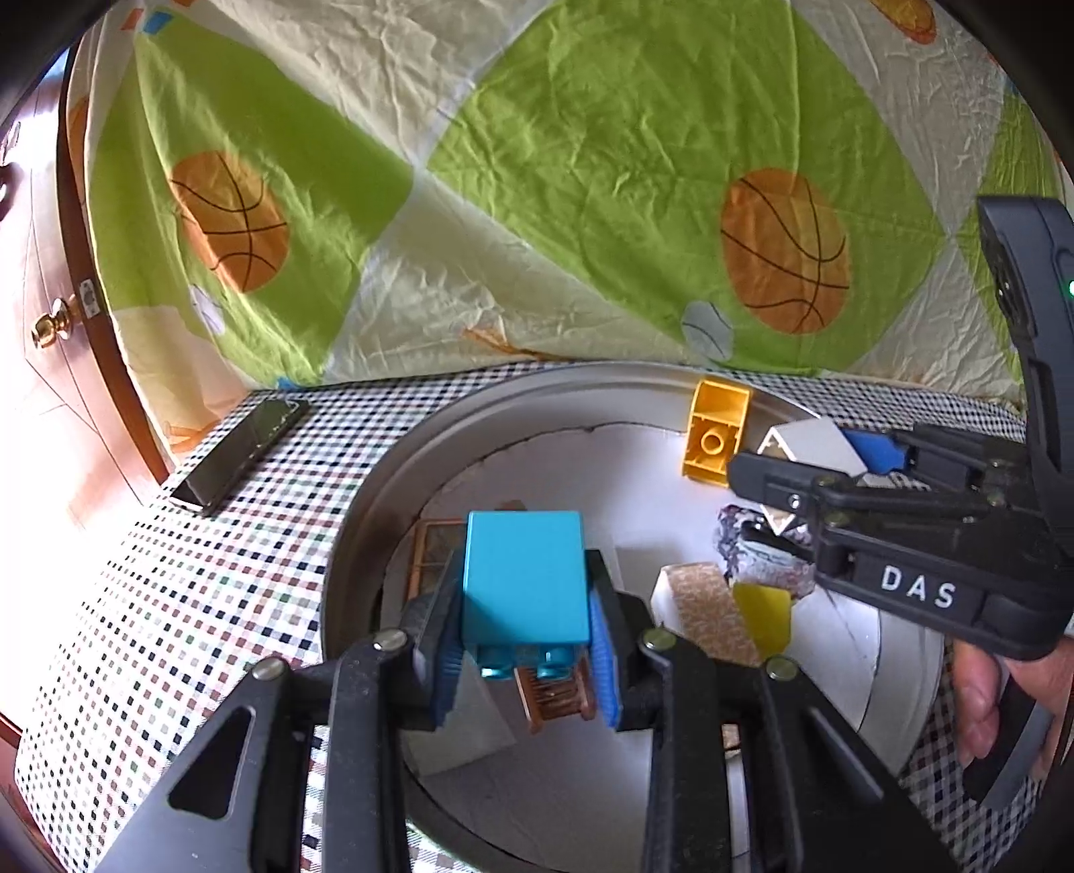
**From the camera, how far is the blue toy block located at (523,577)? Report lengths in meters.**
About 0.100m.

**the blue toy block located at (523,577) how wide
Report lengths in meters.**
About 0.030m.

